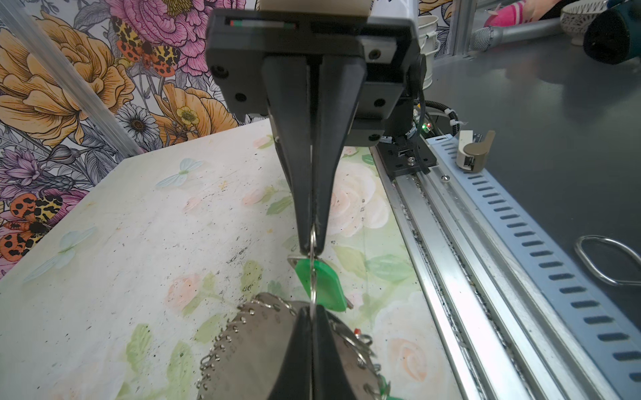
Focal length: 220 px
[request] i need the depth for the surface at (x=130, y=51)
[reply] 59.0 centimetres
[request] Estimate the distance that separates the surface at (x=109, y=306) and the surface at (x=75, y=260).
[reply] 17.4 centimetres
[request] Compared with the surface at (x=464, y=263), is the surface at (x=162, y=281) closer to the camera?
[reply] no
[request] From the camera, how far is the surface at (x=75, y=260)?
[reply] 39.5 centimetres
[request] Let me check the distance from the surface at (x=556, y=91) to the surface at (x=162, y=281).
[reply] 67.2 centimetres
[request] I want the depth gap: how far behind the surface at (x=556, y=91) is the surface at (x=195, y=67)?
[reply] 24.3 centimetres
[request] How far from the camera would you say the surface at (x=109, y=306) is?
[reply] 30.3 centimetres
